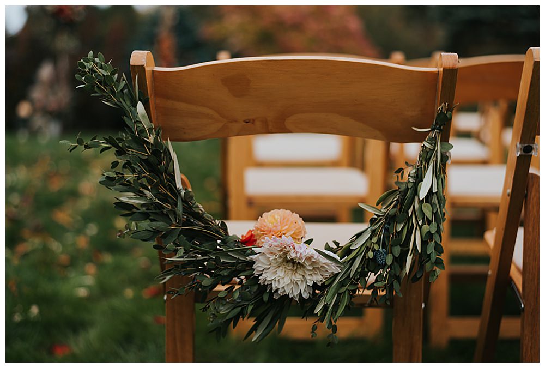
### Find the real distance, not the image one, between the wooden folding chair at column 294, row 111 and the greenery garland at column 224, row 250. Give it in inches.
8.2in

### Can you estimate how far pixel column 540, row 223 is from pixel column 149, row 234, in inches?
22.0in

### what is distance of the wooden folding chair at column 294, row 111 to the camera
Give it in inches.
47.5in

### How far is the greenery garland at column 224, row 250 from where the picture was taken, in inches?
46.8in

